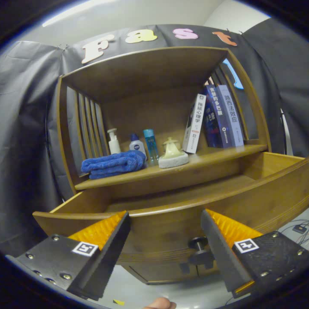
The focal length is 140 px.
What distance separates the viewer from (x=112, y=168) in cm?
36.3

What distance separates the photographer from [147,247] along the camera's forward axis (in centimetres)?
14.3

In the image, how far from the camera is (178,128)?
2.148ft

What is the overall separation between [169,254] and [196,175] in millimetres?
353

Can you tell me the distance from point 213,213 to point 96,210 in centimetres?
33.5

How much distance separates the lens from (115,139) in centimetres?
58.5

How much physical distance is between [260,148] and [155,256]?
36.7cm

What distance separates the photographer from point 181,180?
1.529 ft

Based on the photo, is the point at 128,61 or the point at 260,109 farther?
the point at 128,61

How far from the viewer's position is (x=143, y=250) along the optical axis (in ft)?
0.470

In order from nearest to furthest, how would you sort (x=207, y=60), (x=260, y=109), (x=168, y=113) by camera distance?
(x=260, y=109) → (x=207, y=60) → (x=168, y=113)

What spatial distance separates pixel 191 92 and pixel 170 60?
301 mm

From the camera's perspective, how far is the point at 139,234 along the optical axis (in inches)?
5.64

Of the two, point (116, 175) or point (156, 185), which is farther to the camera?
point (156, 185)

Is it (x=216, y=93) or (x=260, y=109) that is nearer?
(x=260, y=109)

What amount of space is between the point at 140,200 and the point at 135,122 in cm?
41.7

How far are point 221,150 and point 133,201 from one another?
1.122ft

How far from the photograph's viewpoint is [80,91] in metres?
0.445

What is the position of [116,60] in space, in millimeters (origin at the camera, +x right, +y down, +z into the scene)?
(-124, -329, 322)

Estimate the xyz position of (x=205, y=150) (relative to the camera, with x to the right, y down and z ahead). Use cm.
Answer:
(18.7, -1.8, 49.1)

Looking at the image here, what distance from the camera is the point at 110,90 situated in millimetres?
520

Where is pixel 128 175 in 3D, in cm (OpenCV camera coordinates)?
(-6.2, 5.8, 33.0)

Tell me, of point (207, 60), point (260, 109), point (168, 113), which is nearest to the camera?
point (260, 109)
